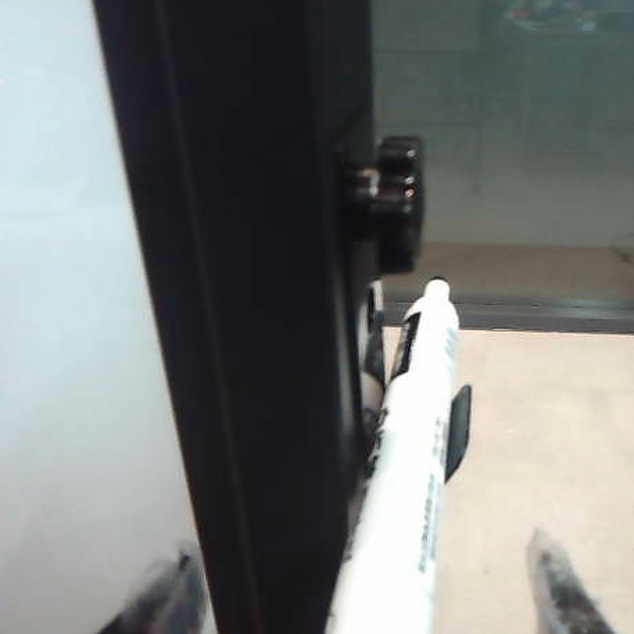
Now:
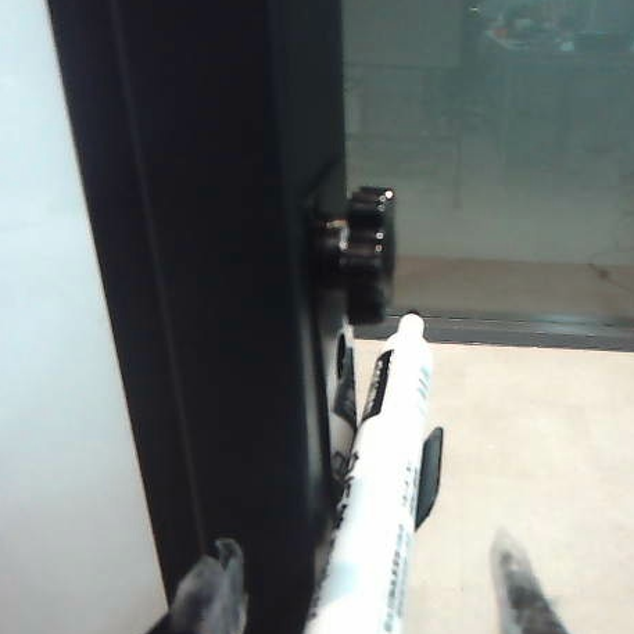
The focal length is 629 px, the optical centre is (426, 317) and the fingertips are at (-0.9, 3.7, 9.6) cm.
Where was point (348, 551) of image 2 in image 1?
[381, 499]
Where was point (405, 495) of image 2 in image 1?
[435, 448]
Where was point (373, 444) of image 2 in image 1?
[402, 400]
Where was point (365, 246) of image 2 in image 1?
[395, 192]
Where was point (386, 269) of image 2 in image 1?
[416, 217]
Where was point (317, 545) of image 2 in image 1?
[349, 497]
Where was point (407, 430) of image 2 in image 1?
[435, 386]
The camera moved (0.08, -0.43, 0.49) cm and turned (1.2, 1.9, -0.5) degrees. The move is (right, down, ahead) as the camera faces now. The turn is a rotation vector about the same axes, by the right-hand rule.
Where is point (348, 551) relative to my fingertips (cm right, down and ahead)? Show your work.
Same point in image 1: (381, 499)
Lens distortion: small
With the camera's turn undone = (381, 499) rotated by (-1.2, -1.9, 0.5) degrees = (358, 513)
Disparity in y = 513 - 551 = -38 px
Pixels from centre = 513 - 317 = 196 px
Depth = (focal length · move down - pixels from centre · move ahead) / disparity = (629 · (-0.43) - 196 · 0.49) / (-38) = (-270.47 - 96.04) / (-38) = -366.51 / (-38) = 9.6 cm
Right of the camera = (x - centre x) · depth / focal length = (348 - 426) · 9.6 / 629 = -1.2 cm
Down from the camera = (y - centre y) · depth / focal length = (551 - 317) · 9.6 / 629 = 3.6 cm
From the fingertips = (right, down, depth) - fingertips = (-1.2, 3.6, 9.6) - (-0.9, 3.7, 9.6) = (-0.3, -0.1, 0.0) cm
If I closed now, would that point be between the fingertips? yes
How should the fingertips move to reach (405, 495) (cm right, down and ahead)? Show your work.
Same point in image 1: (435, 448)
Lens distortion: small
With the camera's turn undone = (435, 448) rotated by (-1.2, -1.9, 0.5) degrees = (413, 462)
Disparity in y = 462 - 495 = -33 px
Pixels from centre = 462 - 317 = 145 px
Depth = (focal length · move down - pixels from centre · move ahead) / disparity = (629 · (-0.43) - 145 · 0.49) / (-33) = (-270.47 - 71.05) / (-33) = -341.52 / (-33) = 10.3 cm
Right of the camera = (x - centre x) · depth / focal length = (405 - 426) · 10.3 / 629 = -0.3 cm
Down from the camera = (y - centre y) · depth / focal length = (495 - 317) · 10.3 / 629 = 2.9 cm
From the fingertips = (right, down, depth) - fingertips = (-0.3, 2.9, 10.3) - (-0.9, 3.7, 9.6) = (0.6, -0.8, 0.7) cm
If I closed now, would that point be between the fingertips? maybe
